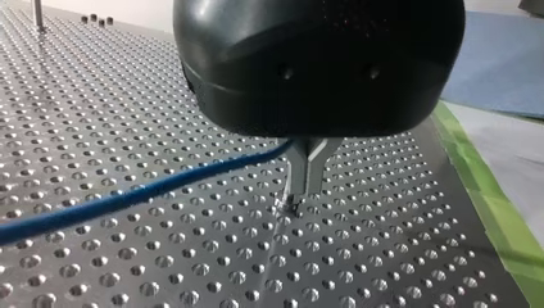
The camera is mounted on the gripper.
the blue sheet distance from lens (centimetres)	80.4
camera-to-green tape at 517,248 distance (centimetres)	28.8
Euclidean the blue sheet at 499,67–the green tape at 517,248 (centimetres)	64.5
